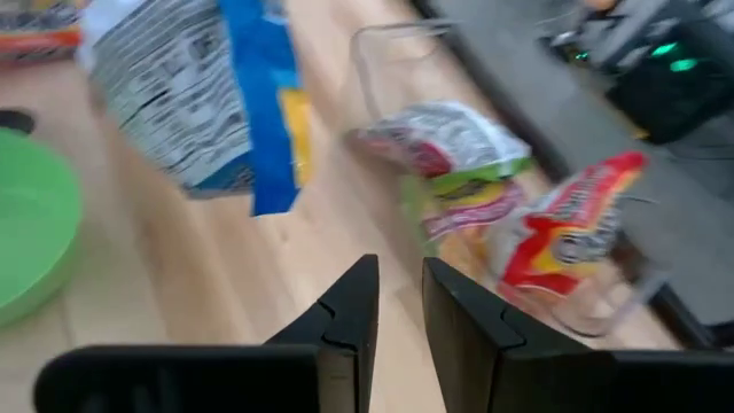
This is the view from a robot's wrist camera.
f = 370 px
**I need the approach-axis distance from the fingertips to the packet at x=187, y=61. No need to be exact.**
3 cm

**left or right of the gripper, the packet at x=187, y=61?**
Left

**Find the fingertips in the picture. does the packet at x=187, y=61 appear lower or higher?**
Higher

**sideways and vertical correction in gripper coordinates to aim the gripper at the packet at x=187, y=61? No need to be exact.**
Left by 7 cm, up by 6 cm

